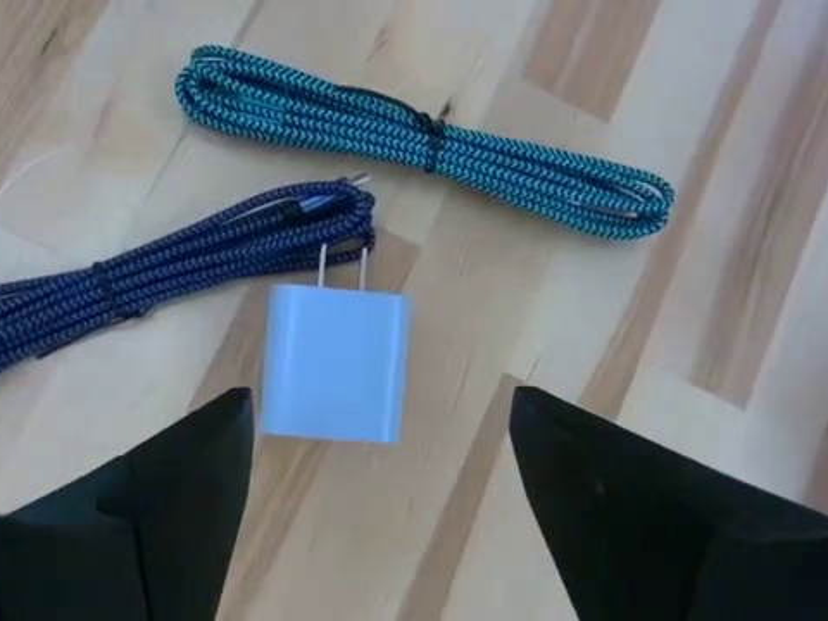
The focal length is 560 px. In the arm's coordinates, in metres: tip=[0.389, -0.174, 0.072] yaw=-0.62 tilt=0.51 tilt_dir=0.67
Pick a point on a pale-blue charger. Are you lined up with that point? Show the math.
Pale-blue charger: at (333, 361)
Where the gripper would land: (344, 407)
Error right in the image: about -0.003 m
Error up in the image: about 0.013 m
Image right, in the arm's axes = (cos(yaw), sin(yaw)) = (cos(-0.62), sin(-0.62)) = (0.814, -0.581)
Image up, in the arm's axes = (-sin(yaw), cos(yaw)) = (0.581, 0.814)
Move = error right * image right + error up * image up = -0.003 * (0.814, -0.581) + 0.013 * (0.581, 0.814) = (0.005, 0.012) m
Target = tip + move = (0.389, -0.174) + (0.005, 0.012) = (0.394, -0.162) m
Length of the move = sqrt(0.005^2 + 0.012^2) = 0.013 m
Lined up (within 0.02 m)? 0.013 < 0.02, so yes
